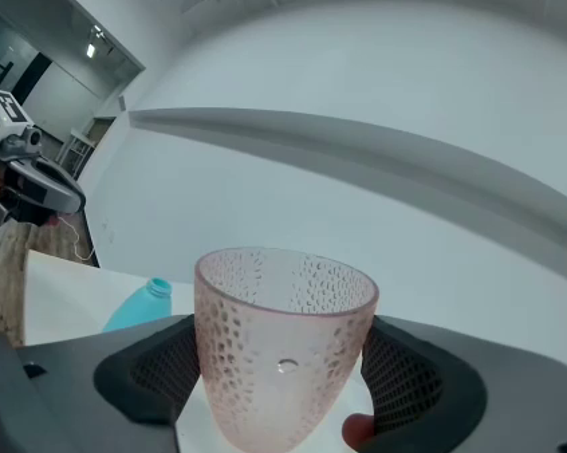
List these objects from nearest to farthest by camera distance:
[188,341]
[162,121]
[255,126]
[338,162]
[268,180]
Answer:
[188,341] < [338,162] < [268,180] < [255,126] < [162,121]

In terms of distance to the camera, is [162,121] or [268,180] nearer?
[268,180]

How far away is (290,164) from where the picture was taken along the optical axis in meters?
0.87

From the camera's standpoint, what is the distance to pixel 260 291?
99 mm

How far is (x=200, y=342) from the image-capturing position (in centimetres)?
7.3

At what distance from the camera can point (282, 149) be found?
0.92m

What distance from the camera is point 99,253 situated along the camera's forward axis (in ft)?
4.73

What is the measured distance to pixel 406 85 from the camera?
578mm

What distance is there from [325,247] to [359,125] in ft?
1.44

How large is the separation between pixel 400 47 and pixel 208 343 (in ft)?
3.80

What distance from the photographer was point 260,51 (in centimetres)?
109.3

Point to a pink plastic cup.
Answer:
[286, 342]

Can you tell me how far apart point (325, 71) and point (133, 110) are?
8.564 feet

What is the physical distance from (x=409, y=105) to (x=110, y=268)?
2029mm

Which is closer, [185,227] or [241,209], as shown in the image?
[241,209]

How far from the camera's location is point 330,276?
0.321 ft

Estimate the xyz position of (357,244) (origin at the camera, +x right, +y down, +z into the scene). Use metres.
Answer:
(0.242, 0.061, 0.644)

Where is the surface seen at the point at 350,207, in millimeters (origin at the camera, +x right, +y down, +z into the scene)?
(238, -68, 695)
